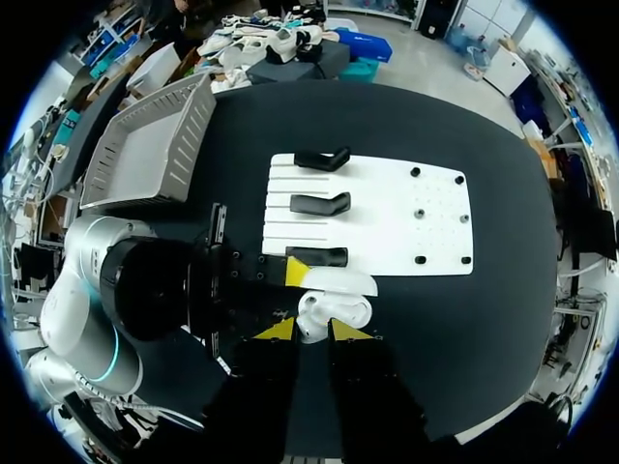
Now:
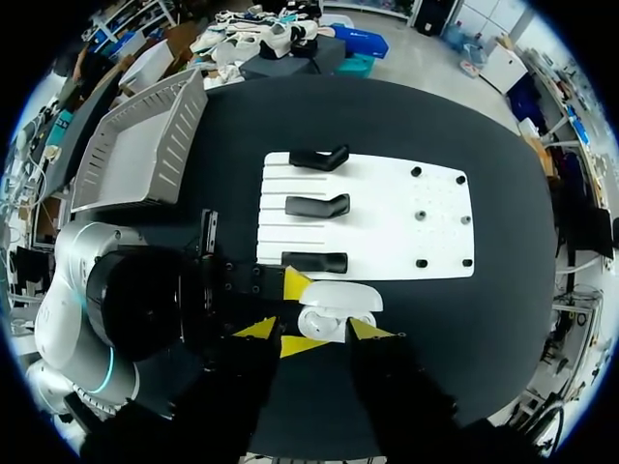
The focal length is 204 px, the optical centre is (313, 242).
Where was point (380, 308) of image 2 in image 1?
[375, 294]
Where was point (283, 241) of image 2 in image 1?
[288, 237]
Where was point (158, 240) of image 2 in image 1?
[167, 234]
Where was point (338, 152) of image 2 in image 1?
[340, 153]
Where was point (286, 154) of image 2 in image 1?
[291, 155]
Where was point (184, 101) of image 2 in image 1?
[194, 104]
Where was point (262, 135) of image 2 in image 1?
[268, 138]
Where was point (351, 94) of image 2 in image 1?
[353, 98]
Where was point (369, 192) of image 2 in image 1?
[370, 192]
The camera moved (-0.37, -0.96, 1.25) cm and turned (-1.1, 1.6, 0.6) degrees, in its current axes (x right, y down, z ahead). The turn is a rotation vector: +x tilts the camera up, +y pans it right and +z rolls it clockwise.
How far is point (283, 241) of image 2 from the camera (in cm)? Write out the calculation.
Same point in image 1: (288, 237)
Lens distortion: small
Without the rotation = (288, 237) rotated by (1.1, -1.6, -0.6) degrees = (282, 233)
Disparity in y = 233 − 241 = -8 px, too small to triangulate
Depth ≈ 23.8 cm
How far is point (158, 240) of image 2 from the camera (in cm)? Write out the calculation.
Same point in image 1: (167, 234)
Lens distortion: too large to triangulate
Depth ≈ 25.2 cm
